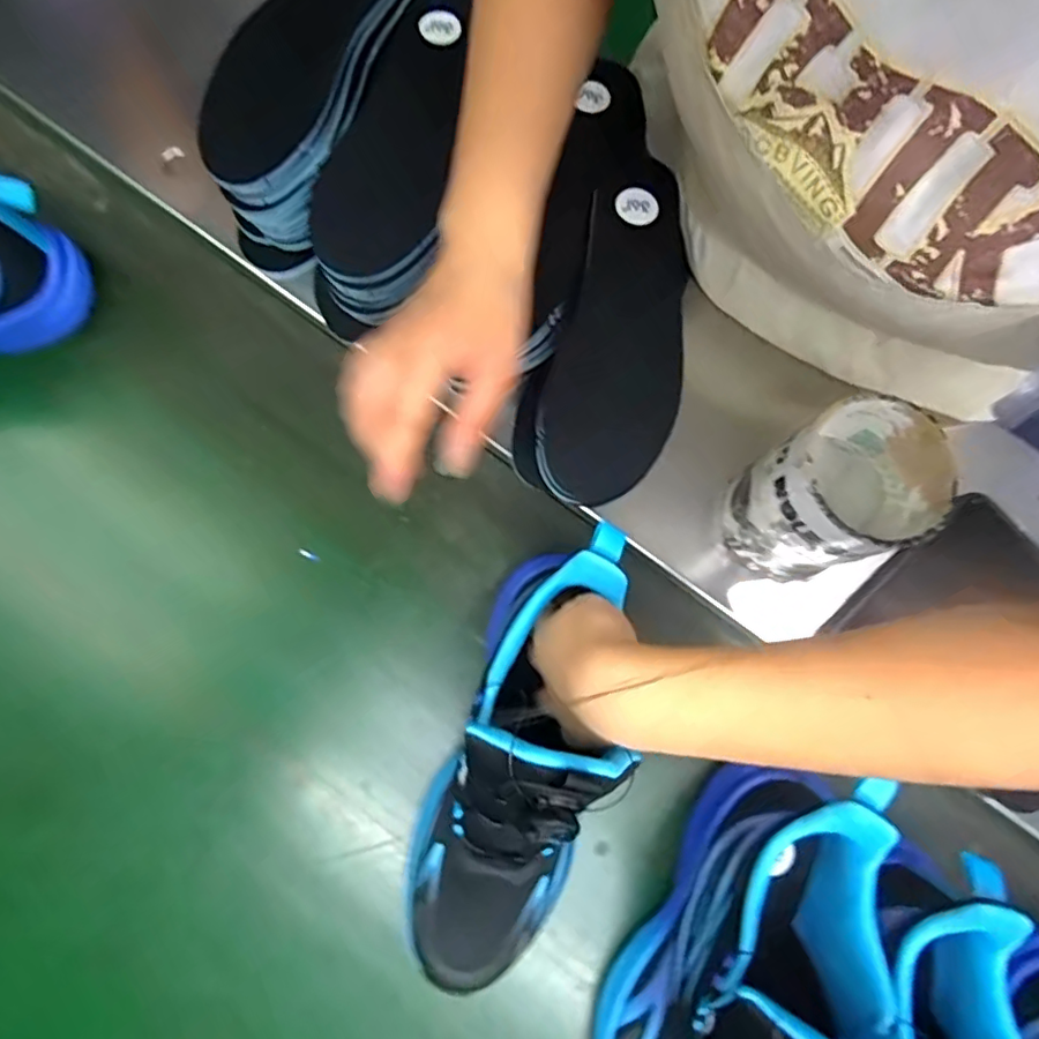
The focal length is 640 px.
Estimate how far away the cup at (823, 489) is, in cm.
38.2
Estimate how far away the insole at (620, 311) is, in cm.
40.5
